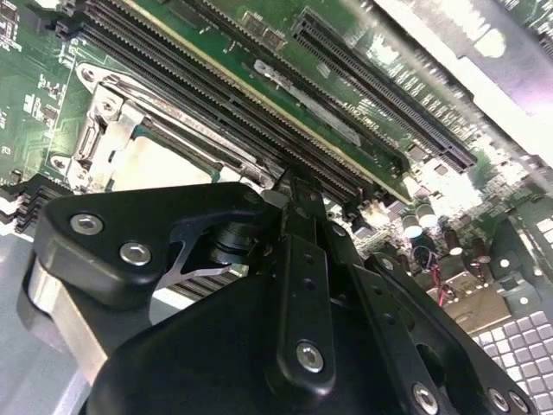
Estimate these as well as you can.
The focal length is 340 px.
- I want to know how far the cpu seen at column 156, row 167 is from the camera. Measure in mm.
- around 160 millimeters
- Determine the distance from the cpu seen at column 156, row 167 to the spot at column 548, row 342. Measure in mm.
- around 187 millimeters
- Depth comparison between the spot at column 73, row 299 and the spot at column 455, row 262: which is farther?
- the spot at column 455, row 262
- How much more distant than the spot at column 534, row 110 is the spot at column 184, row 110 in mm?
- around 84 millimeters
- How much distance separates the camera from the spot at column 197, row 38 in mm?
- around 124 millimeters
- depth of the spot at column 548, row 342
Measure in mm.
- around 142 millimeters
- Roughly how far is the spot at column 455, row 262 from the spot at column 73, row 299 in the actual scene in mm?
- around 174 millimeters
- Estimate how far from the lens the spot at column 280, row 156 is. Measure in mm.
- around 156 millimeters
